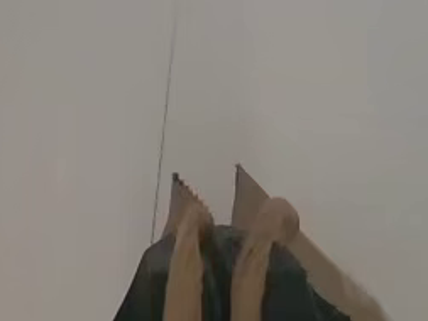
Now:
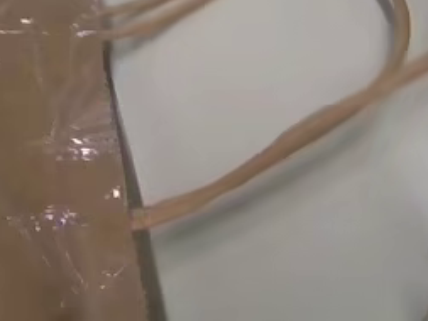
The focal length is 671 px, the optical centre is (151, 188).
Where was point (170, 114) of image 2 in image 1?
out of view
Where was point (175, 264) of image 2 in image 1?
out of view
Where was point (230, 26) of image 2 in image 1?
out of view
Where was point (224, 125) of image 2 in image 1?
out of view
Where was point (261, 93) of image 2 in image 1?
out of view
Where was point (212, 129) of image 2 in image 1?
out of view
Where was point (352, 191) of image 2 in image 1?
out of view
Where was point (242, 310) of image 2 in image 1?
out of view
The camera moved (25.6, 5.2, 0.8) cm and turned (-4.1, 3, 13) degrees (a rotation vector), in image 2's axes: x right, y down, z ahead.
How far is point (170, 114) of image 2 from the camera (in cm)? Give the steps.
Same point in image 1: out of view, so can't triangulate
Depth ≈ 18.0 cm
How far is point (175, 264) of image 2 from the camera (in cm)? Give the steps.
Same point in image 1: out of view, so can't triangulate
Depth ≈ 15.8 cm
